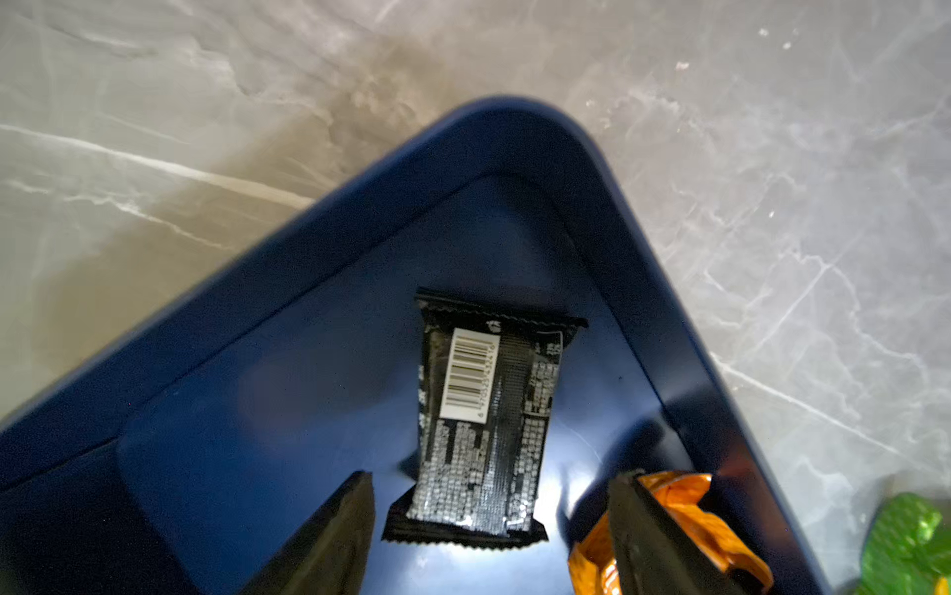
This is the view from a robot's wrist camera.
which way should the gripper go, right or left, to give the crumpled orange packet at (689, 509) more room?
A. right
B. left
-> B
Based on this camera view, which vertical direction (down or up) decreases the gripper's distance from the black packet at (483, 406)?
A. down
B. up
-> B
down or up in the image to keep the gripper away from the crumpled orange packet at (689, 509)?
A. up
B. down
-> A
